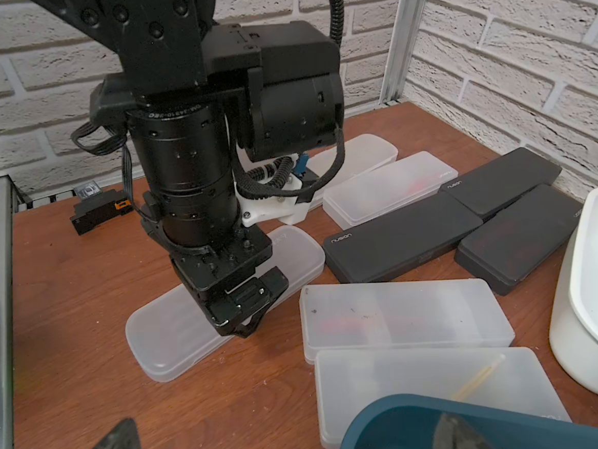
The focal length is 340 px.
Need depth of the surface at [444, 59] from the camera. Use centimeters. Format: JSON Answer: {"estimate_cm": 68.3}
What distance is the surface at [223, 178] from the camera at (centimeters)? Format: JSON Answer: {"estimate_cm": 22.2}
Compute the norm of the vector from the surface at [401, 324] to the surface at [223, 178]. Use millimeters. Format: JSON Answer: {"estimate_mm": 214}
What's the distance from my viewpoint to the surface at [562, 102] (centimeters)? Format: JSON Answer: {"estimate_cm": 53.2}
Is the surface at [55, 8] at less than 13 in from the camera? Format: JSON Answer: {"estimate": true}
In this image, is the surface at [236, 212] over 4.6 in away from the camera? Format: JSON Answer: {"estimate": true}
